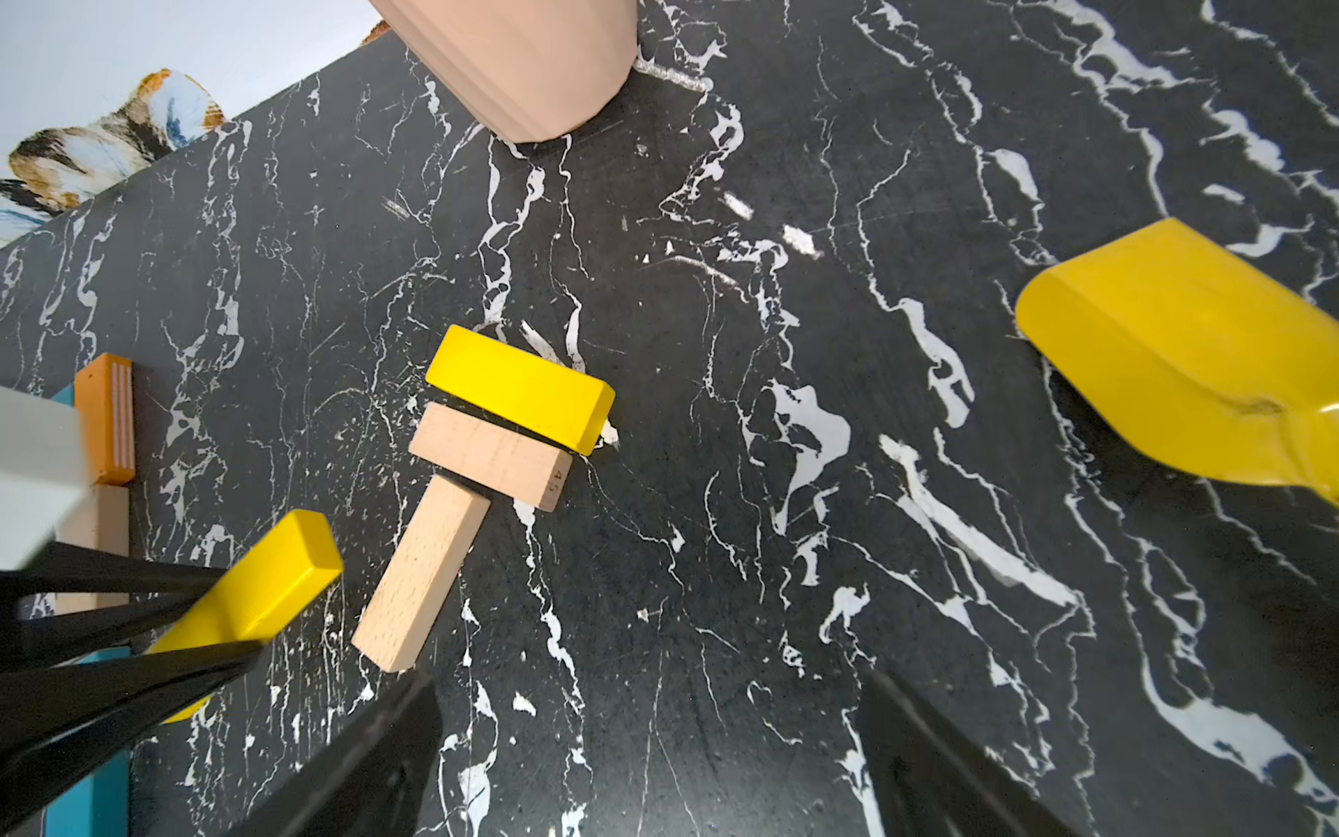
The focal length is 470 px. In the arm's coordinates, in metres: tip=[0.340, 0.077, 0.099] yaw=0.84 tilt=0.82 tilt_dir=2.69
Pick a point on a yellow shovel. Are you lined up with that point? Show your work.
Yellow shovel: at (1174, 349)
Going straight down, the gripper lands at: (717, 645)
Gap right in the picture ≈ 0.146 m
Gap up in the picture ≈ 0.085 m
Picture right, in the arm's axes = (cos(yaw), sin(yaw)) = (cos(0.84), sin(0.84)) = (0.667, 0.745)
Picture up, in the arm's axes = (-sin(yaw), cos(yaw)) = (-0.745, 0.667)
Move = gap right × picture right + gap up × picture up = 0.146 × (0.667, 0.745) + 0.085 × (-0.745, 0.667) = (0.034, 0.165) m
New position = tip + move = (0.340, 0.077) + (0.034, 0.165) = (0.374, 0.242) m
Distance to move = √(0.034² + 0.165²) = 0.168 m
Lined up (within 0.02 m)? 0.168 ≥ 0.02, so no
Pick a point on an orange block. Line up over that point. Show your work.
Orange block: at (108, 416)
Going straight down, the gripper lands at: (717, 645)
Gap right in the picture ≈ -0.373 m
Gap up in the picture ≈ 0.109 m
Picture right, in the arm's axes = (cos(yaw), sin(yaw)) = (cos(0.84), sin(0.84)) = (0.667, 0.745)
Picture up, in the arm's axes = (-sin(yaw), cos(yaw)) = (-0.745, 0.667)
Move = gap right × picture right + gap up × picture up = -0.373 × (0.667, 0.745) + 0.109 × (-0.745, 0.667) = (-0.330, -0.205) m
New position = tip + move = (0.340, 0.077) + (-0.330, -0.205) = (0.010, -0.128) m
Distance to move = √((-0.330)² + (-0.205)²) = 0.388 m
Lined up to begin with (within 0.02 m)? 0.388 ≥ 0.02, so no
